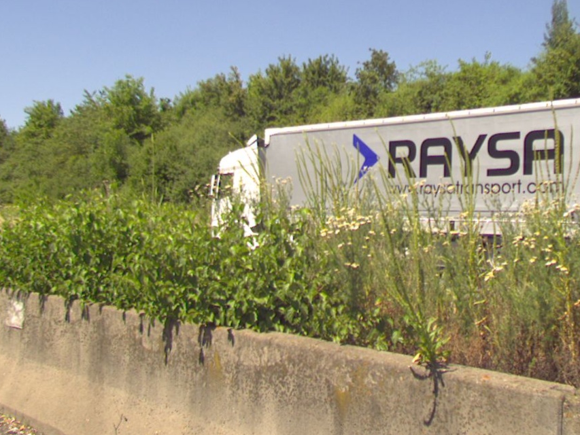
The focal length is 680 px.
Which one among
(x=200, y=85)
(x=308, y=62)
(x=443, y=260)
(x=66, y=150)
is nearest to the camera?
(x=443, y=260)

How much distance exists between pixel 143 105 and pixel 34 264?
51193 mm

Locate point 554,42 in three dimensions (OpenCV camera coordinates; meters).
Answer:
(12.23, -7.85, 30.34)

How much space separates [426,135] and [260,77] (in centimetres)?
3041

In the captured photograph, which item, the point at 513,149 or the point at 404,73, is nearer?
the point at 513,149

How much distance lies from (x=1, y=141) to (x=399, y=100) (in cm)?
5002

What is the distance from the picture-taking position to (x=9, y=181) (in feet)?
197

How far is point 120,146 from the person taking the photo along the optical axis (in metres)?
49.3

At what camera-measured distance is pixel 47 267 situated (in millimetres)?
5046

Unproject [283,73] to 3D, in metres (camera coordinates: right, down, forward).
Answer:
(-0.33, -8.56, 41.12)

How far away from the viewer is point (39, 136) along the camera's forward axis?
6385 centimetres

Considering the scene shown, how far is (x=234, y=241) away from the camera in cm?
376

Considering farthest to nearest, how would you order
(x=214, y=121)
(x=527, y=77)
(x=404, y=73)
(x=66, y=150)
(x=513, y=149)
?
(x=66, y=150) > (x=214, y=121) > (x=404, y=73) > (x=527, y=77) > (x=513, y=149)

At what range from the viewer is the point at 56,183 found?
53.2 meters

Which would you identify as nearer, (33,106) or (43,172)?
(43,172)

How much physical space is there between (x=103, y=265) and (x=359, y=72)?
103ft

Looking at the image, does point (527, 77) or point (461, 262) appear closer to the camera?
point (461, 262)

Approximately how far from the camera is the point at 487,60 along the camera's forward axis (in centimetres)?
3754

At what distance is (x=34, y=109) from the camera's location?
64.8 m

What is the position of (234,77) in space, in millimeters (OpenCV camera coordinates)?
(-3611, -9091, 45071)

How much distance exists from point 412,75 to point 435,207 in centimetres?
3207

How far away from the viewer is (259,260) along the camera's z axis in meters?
4.33

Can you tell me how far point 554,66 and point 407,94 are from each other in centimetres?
705
